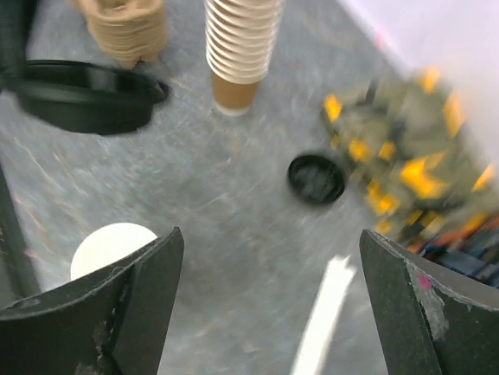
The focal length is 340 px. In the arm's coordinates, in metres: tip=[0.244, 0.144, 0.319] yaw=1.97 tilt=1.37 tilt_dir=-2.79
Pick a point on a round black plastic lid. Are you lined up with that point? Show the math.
Round black plastic lid: pixel (316, 177)
Spot straight below the gripper: (216, 330)
Gap right in the picture ≈ 0.137 m
Gap up in the picture ≈ 0.224 m
Picture right, in the arm's axes = (cos(yaw), sin(yaw)) = (cos(1.97), sin(1.97)) = (-0.389, 0.921)
Picture up, in the arm's axes = (-sin(yaw), cos(yaw)) = (-0.921, -0.389)
Move = gap right × picture right + gap up × picture up = 0.137 × (-0.389, 0.921) + 0.224 × (-0.921, -0.389) = (-0.260, 0.039) m
Goal = tip + move = (0.244, 0.144) + (-0.260, 0.039) = (-0.016, 0.183) m
Distance to move = √((-0.260)² + 0.039²) = 0.263 m
Lined up (within 0.02 m)? 0.263 ≥ 0.02, so no
